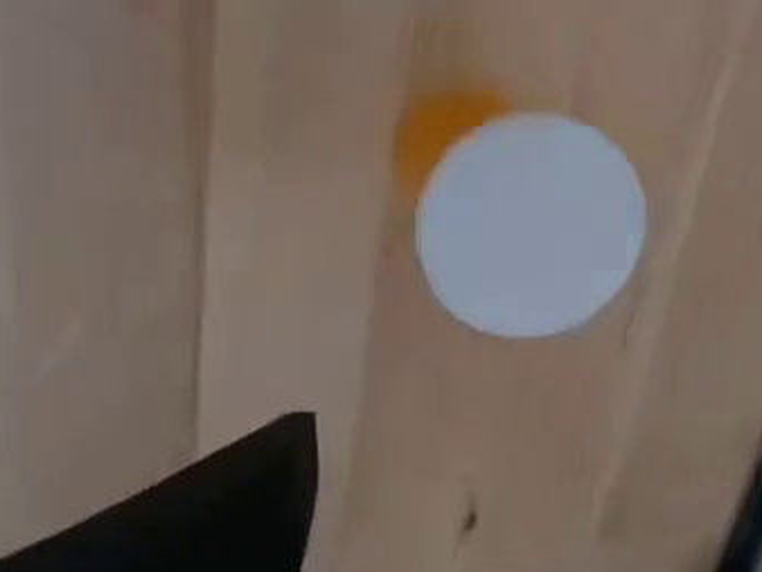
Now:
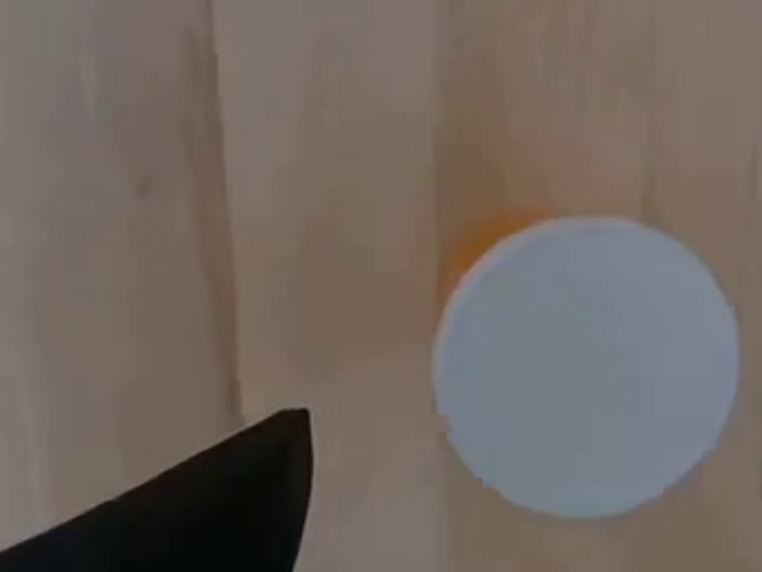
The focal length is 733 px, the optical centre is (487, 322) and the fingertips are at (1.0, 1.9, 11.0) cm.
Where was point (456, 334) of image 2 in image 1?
[440, 202]
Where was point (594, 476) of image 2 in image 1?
[528, 311]
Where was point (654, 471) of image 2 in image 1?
[566, 311]
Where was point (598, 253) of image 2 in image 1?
[556, 145]
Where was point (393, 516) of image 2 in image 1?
[331, 317]
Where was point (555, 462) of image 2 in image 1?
[501, 296]
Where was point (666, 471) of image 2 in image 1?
[573, 313]
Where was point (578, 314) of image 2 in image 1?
[534, 191]
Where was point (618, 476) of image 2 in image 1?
[546, 314]
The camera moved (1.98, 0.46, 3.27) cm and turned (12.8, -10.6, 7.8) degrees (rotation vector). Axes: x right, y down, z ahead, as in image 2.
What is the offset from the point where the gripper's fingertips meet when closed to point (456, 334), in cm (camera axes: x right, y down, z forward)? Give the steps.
Match in image 1: (440, 202)
Lens distortion: small
Without the rotation = (440, 202) rotated by (-12.8, 10.6, -7.8) degrees = (571, 365)
Shift in x = 571 − 456 = 115 px
Pixels from centre = 571 − 487 = 84 px
Depth = (focal length × move right − pixels from centre × move ahead) ÷ shift = (733 × 1.98 − 84 × 3.27) ÷ 115 = (1451.34 − 274.68) ÷ 115 = 1176.66 ÷ 115 = 10.2 cm
Right of the camera = (x − centre x) × depth ÷ focal length = (456 − 487) × 10.2 ÷ 733 = -0.4 cm
Down from the camera = (y − centre y) × depth ÷ focal length = (334 − 322) × 10.2 ÷ 733 = 0.2 cm
From the fingertips = (right, down, depth) − fingertips = (-0.4, 0.2, 10.2) − (1.0, 1.9, 11.0) = (-1.4, -1.7, -0.8) cm
Would closing now pinch that exact spot? no
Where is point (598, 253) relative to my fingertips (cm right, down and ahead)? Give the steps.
Match in image 1: (556, 145)
Lens distortion: small
Without the rotation = (556, 145) rotated by (-12.8, 10.6, -7.8) degrees = (679, 292)
Shift in x = 679 − 598 = 81 px
Pixels from centre = 679 − 487 = 192 px
Depth = (focal length × move right − pixels from centre × move ahead) ÷ shift = (733 × 1.98 − 192 × 3.27) ÷ 81 = (1451.34 − 627.84) ÷ 81 = 823.5 ÷ 81 = 10.2 cm
Right of the camera = (x − centre x) × depth ÷ focal length = (598 − 487) × 10.2 ÷ 733 = 1.5 cm
Down from the camera = (y − centre y) × depth ÷ focal length = (253 − 322) × 10.2 ÷ 733 = -1.0 cm
From the fingertips = (right, down, depth) − fingertips = (1.5, -1.0, 10.2) − (1.0, 1.9, 11.0) = (0.5, -2.9, -0.8) cm
Would closing now pinch that exact spot? no
